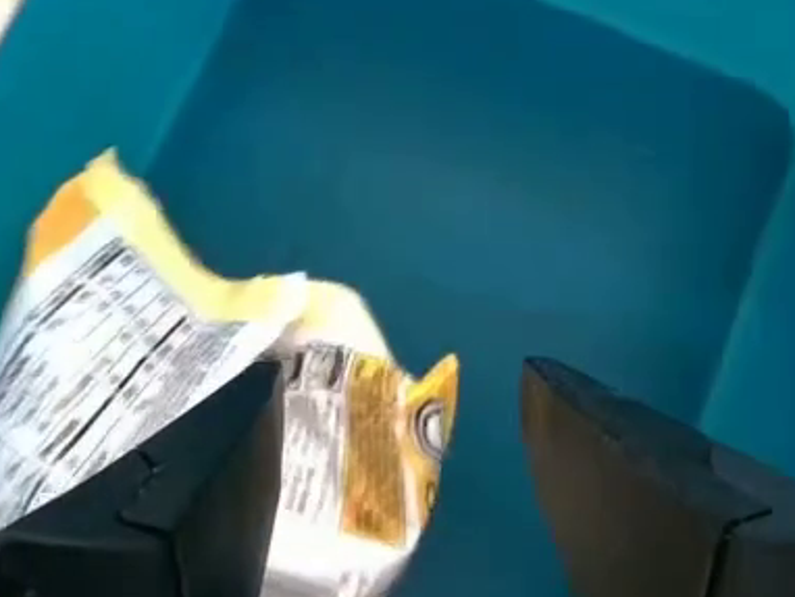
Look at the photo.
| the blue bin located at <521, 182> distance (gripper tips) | 10.1 cm |
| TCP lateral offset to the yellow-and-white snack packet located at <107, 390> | Left 6.0 cm |
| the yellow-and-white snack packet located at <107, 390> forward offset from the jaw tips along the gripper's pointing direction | 2.4 cm |
